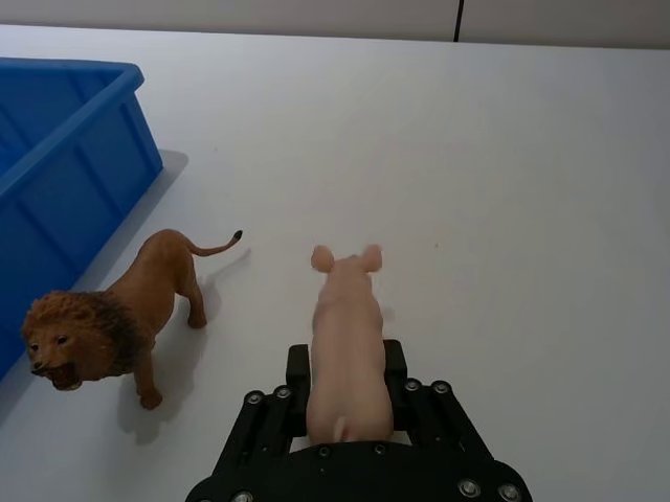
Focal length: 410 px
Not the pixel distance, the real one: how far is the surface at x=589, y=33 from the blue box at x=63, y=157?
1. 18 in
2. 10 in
1
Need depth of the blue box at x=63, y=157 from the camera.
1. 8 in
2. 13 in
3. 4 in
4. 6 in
1
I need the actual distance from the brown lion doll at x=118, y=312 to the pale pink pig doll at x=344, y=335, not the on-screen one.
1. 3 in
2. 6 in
1
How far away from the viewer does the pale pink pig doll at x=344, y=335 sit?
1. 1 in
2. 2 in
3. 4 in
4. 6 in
4
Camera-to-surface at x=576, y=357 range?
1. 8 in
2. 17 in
1
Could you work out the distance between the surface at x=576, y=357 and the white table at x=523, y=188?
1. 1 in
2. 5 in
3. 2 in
2
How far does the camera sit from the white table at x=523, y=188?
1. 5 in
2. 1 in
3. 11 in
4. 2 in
3
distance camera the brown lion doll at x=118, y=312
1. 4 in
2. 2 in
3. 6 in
3
